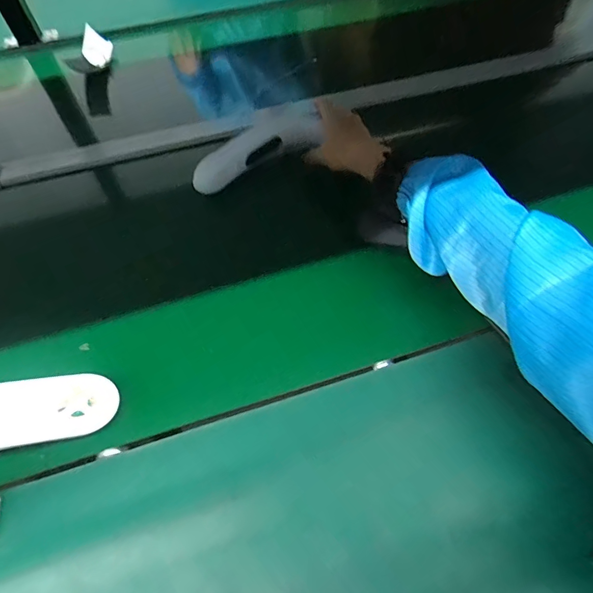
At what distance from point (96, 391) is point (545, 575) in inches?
13.85

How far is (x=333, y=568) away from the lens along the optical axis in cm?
26.8

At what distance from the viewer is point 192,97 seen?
1260mm

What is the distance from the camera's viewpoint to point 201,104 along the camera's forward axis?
1268mm

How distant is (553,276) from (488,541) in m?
0.19

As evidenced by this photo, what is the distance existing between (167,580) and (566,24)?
1202 mm

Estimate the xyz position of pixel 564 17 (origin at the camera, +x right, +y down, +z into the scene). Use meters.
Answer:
(0.589, -0.614, 0.838)

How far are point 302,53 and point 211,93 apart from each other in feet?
1.04

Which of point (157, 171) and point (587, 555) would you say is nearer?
point (587, 555)

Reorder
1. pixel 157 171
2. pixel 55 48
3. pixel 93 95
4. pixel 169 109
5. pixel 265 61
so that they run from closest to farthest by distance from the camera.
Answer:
1. pixel 93 95
2. pixel 55 48
3. pixel 157 171
4. pixel 265 61
5. pixel 169 109

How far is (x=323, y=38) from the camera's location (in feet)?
3.85

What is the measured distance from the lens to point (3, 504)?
0.30m

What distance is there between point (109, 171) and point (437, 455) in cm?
101.8

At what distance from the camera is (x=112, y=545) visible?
282mm

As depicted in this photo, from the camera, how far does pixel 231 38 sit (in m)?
1.09

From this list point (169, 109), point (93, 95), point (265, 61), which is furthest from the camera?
point (169, 109)

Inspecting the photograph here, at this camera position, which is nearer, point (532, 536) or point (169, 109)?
point (532, 536)

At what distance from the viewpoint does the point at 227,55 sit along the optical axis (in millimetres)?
1118

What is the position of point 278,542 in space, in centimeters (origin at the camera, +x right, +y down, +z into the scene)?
(-1.2, 17.0, 27.7)

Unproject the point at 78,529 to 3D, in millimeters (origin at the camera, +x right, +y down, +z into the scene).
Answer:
(-157, 167, 288)

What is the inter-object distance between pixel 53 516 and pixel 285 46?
4.166ft

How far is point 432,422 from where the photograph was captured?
1.068ft
